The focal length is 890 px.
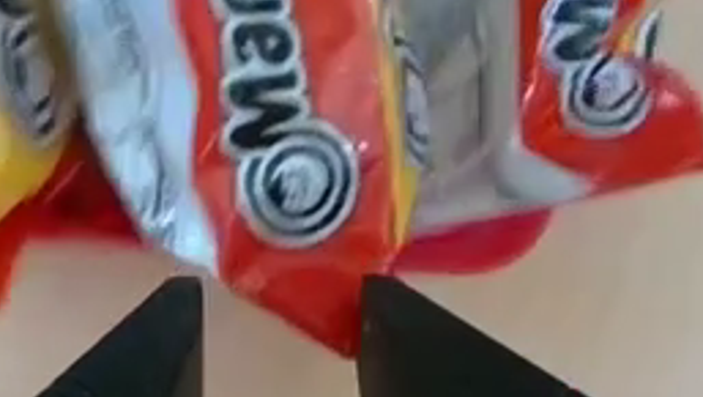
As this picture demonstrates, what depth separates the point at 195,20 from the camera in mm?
106

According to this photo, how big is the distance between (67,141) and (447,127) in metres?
0.055

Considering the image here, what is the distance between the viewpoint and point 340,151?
0.353 ft

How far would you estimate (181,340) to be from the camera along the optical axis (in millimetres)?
84

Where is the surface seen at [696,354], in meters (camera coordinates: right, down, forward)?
(0.084, 0.039, 0.242)

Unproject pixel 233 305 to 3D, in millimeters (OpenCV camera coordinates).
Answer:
(-30, 26, 220)

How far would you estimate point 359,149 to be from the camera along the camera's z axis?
0.354 feet

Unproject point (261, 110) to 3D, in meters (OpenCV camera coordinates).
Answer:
(-0.011, -0.011, 0.107)

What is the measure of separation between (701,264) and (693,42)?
6.0 centimetres

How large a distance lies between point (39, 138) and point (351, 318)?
49mm

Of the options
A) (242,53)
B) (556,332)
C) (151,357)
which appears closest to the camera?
(151,357)

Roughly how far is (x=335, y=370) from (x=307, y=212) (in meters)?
0.121

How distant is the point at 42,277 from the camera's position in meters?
0.211

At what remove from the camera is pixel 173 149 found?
0.355 ft

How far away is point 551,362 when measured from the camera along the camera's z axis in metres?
0.234

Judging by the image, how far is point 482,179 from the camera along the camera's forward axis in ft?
0.436

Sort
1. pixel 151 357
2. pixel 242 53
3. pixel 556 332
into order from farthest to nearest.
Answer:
pixel 556 332 → pixel 242 53 → pixel 151 357

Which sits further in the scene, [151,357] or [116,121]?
[116,121]

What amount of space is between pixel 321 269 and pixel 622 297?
0.150 metres

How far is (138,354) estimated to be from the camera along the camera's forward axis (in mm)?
80

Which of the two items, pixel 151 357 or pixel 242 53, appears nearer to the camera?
pixel 151 357

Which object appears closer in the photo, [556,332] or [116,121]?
[116,121]
